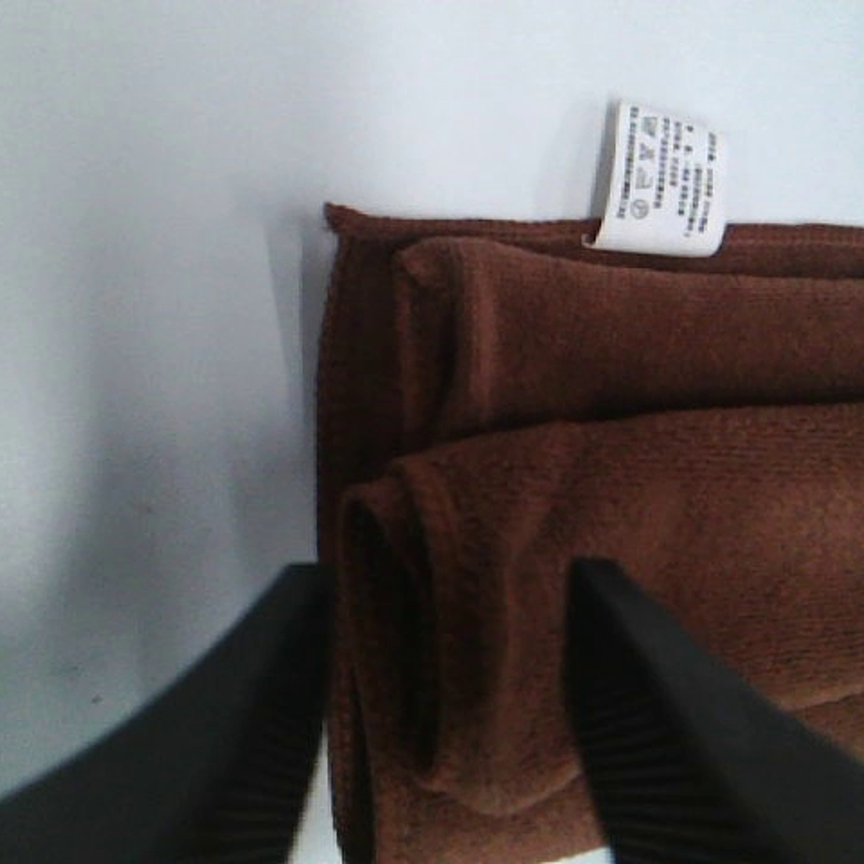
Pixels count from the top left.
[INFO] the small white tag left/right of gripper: right
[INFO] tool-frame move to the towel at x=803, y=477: right 0.064 m, up 0.002 m, forward 0.041 m
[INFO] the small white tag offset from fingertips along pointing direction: 0.080 m
